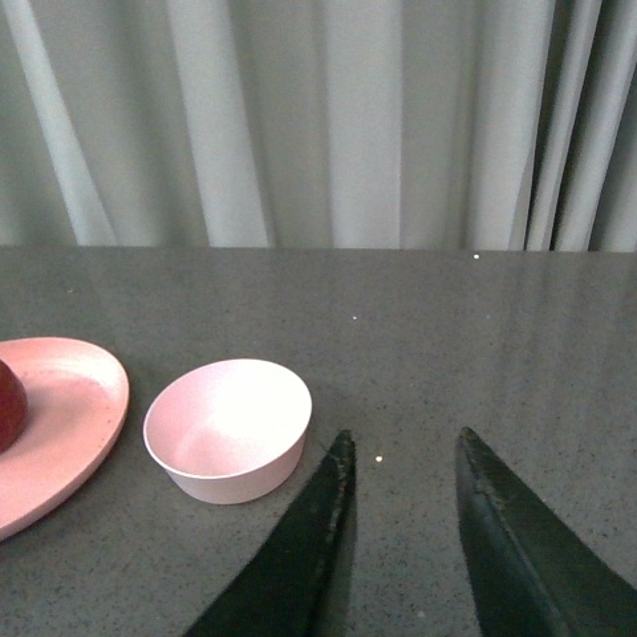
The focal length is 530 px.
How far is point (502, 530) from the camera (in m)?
0.07
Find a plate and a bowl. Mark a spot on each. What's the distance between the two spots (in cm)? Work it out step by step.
Plate: at (64, 445), depth: about 41.4 cm
Bowl: at (226, 431), depth: about 42.7 cm
Gap across the image: about 12.6 cm
Depth gap = 42.7 - 41.4 = 1.3 cm
Total distance = sqrt(gap across the image^2 + depth gap^2) = sqrt(12.6^2 + 1.3^2) = 12.7 cm
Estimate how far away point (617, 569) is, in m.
0.33
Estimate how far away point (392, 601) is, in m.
0.31
